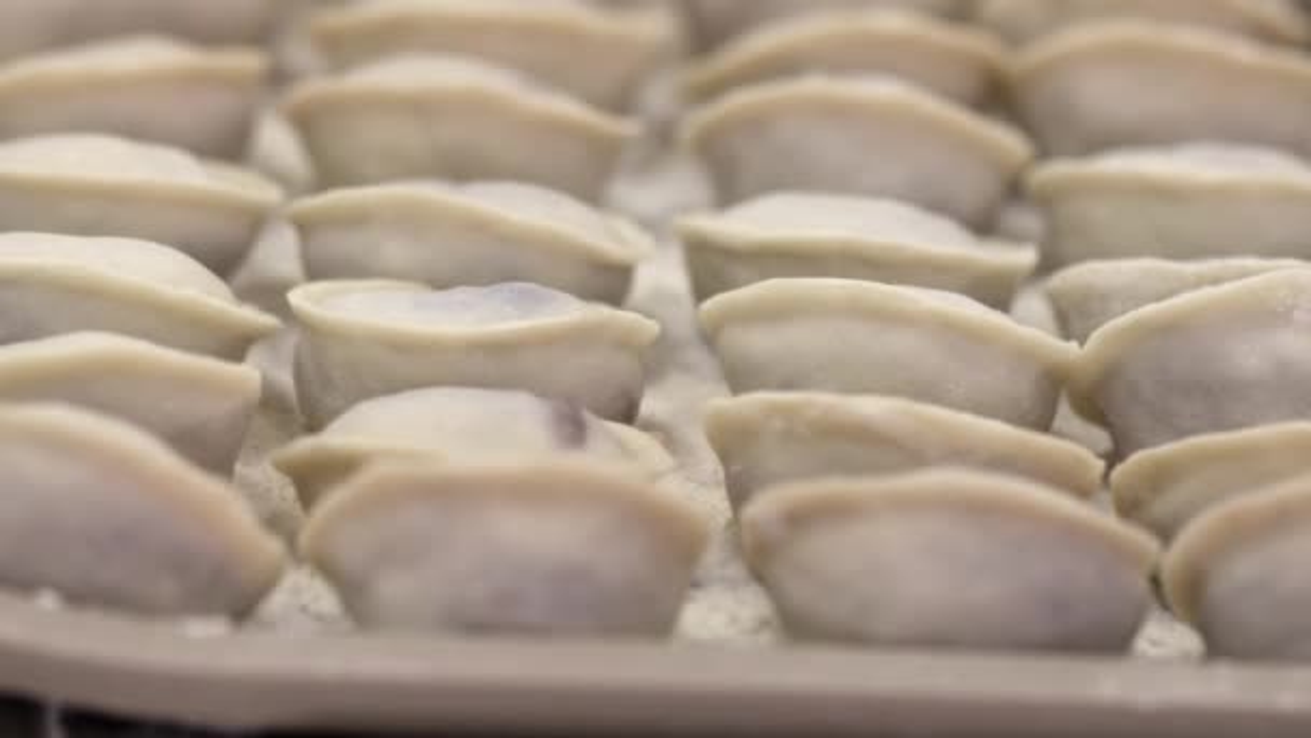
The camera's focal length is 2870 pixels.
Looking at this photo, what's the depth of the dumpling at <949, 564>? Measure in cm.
50.3
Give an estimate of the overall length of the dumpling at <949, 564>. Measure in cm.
7.2
